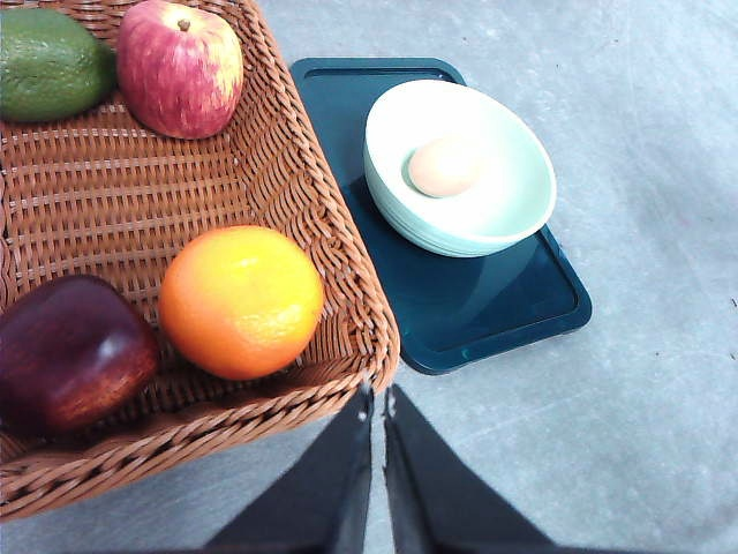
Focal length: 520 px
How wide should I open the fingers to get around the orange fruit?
approx. 2.9 inches
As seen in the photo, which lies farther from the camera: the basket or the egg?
the egg
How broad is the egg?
approx. 2.3 inches
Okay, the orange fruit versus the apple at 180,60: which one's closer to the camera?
the orange fruit
